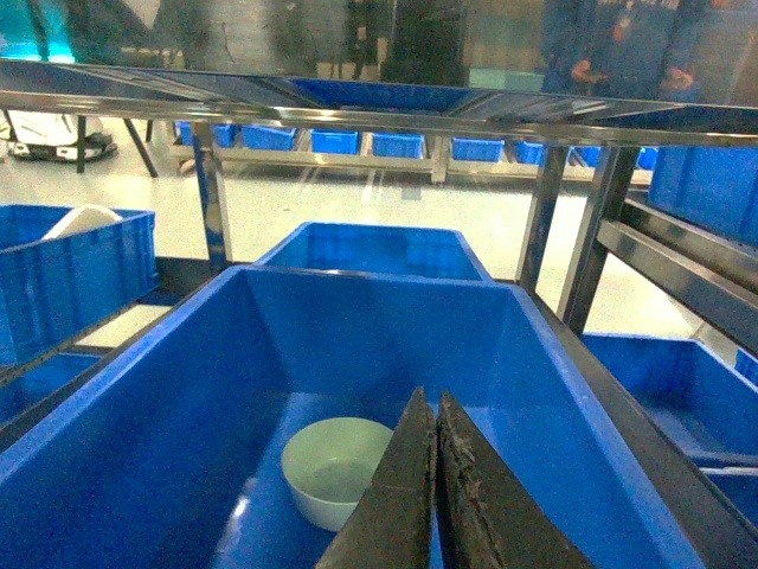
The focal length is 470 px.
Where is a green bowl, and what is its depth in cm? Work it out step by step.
Position in the image: (338, 471)
Opposite edges: (302, 515), (351, 417)
Span in pixels = sqrt((351 - 302)^2 + (515 - 417)^2) = 110 px
Real span: about 11.1 cm
Depth = focal length * real span / span in pixels = 470 * 11.1 / 110 = 47.4 cm
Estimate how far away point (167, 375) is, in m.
0.388
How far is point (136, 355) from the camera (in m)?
0.352
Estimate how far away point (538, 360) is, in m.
0.422
